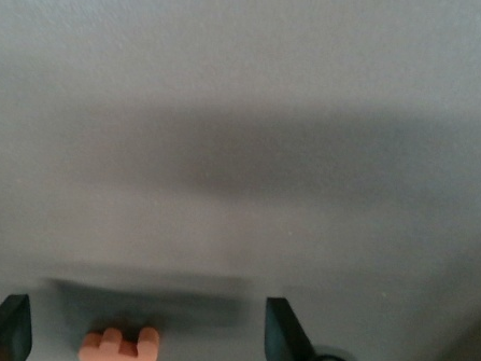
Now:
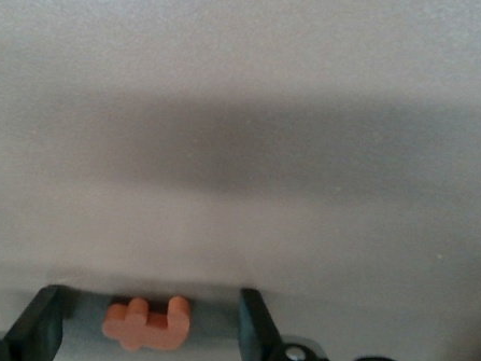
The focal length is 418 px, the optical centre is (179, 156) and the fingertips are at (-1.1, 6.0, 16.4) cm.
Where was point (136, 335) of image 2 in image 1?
out of view
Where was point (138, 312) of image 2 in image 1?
[112, 340]
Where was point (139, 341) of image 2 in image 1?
out of view
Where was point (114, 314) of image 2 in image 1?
[90, 342]
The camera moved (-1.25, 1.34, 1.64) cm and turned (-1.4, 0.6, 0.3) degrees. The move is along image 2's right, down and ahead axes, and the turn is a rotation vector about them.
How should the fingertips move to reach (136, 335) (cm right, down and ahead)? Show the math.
In image 1: out of view, so can't triangulate
Depth ≈ 14.4 cm
Right of the camera = (x - centre x) * depth / focal length = (136 - 179) * 14.4 / 418 = -1.5 cm
Down from the camera = (y - centre y) * depth / focal length = (335 - 156) * 14.4 / 418 = 6.2 cm
From the fingertips = (right, down, depth) - fingertips = (-1.5, 6.2, 14.4) - (-1.1, 6.0, 16.4) = (-0.4, 0.2, -2.0) cm
Would the fingertips close on that exact spot? yes
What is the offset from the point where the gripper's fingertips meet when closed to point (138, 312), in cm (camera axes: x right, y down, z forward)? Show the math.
In image 1: (112, 340)
Lens distortion: small
With the camera's turn undone = (112, 340) rotated by (1.4, -0.6, -0.3) degrees = (109, 329)
Parallax in x = 109 - 138 = -29 px
Pixels from centre = 109 - 179 = -70 px
Depth = (focal length * move right - pixels from centre * move ahead) / parallax = (418 * (-1.25) - (-70) * 1.64) / (-29) = (-522.5 - (-114.8)) / (-29) = -407.7 / (-29) = 14.1 cm
Right of the camera = (x - centre x) * depth / focal length = (138 - 179) * 14.1 / 418 = -1.4 cm
Down from the camera = (y - centre y) * depth / focal length = (312 - 156) * 14.1 / 418 = 5.3 cm
From the fingertips = (right, down, depth) - fingertips = (-1.4, 5.3, 14.1) - (-1.1, 6.0, 16.4) = (-0.3, -0.7, -2.3) cm
Would the fingertips close on that exact spot? maybe
